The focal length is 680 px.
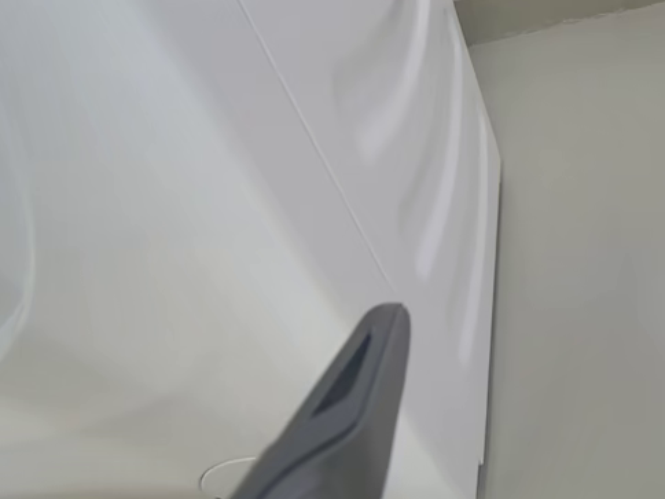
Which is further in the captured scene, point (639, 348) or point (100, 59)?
point (639, 348)

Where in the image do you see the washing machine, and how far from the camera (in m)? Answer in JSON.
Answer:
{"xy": [191, 65], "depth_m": 0.240}

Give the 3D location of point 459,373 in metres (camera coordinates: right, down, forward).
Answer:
(0.084, 0.084, 0.452)

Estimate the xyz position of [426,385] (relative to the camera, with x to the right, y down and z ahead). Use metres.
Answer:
(0.053, 0.078, 0.387)

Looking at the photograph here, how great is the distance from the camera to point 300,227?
28.8cm

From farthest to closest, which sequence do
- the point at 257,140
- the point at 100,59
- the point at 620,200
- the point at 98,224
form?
1. the point at 620,200
2. the point at 98,224
3. the point at 257,140
4. the point at 100,59

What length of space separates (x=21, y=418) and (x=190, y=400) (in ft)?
0.338

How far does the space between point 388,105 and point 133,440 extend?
0.238m

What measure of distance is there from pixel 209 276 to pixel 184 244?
0.066ft

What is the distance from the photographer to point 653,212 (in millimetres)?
568

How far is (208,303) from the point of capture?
1.053ft

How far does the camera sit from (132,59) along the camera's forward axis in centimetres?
23.8

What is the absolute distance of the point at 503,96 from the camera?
2.622ft

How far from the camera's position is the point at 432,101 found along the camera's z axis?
18.99 inches

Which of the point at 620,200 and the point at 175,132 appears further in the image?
the point at 620,200

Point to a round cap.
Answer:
(230, 476)

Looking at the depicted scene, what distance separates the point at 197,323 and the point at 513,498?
0.254 meters

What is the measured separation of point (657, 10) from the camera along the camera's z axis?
0.797m

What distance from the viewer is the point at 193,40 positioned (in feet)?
0.788
